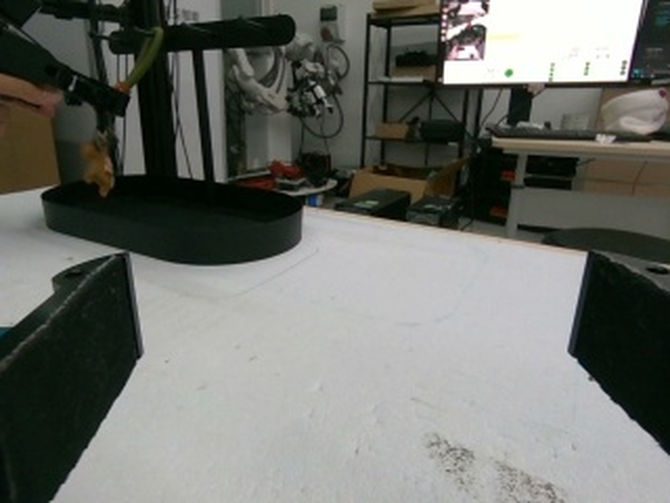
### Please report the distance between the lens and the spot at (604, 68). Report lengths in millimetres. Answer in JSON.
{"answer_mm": 1512}

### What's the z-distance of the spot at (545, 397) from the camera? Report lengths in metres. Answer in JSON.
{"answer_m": 0.219}

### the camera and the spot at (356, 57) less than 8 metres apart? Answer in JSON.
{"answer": true}

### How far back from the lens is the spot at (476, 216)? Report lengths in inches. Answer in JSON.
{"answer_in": 114.3}

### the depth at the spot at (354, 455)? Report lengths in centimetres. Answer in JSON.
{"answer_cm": 17.8}

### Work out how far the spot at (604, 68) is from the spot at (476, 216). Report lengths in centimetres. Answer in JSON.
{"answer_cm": 144.1}

